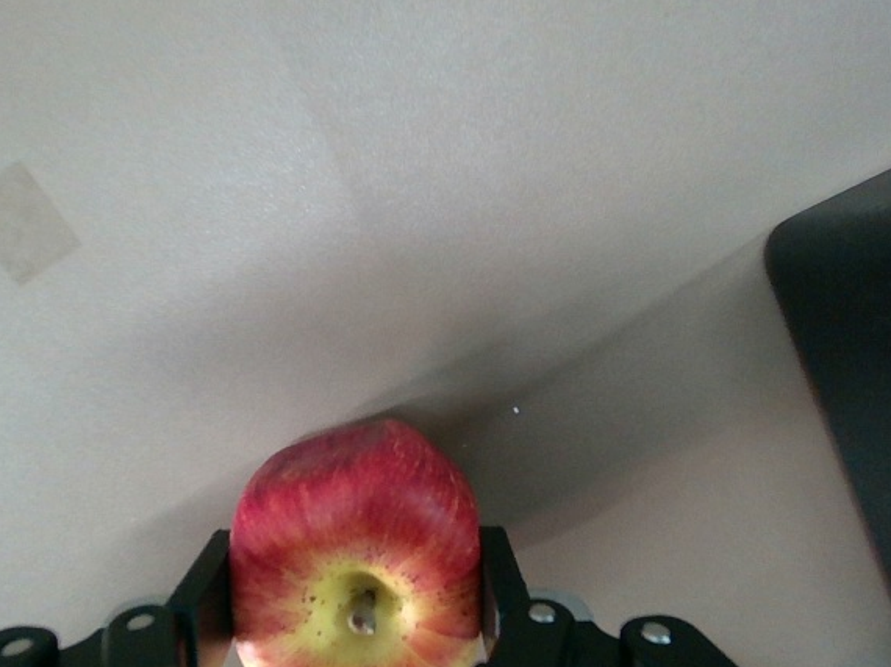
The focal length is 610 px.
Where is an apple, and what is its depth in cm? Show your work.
Pixel: (357, 536)
Edges: (230, 558), (479, 558)
Size in pixels = 479 - 230 = 249 px
True size ≈ 5.5 cm
Depth = focal length × true size / size in pixels = 610 × 5.5 / 249 = 13.5 cm
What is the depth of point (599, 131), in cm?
18.1
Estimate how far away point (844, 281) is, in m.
0.162
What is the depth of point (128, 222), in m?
0.179
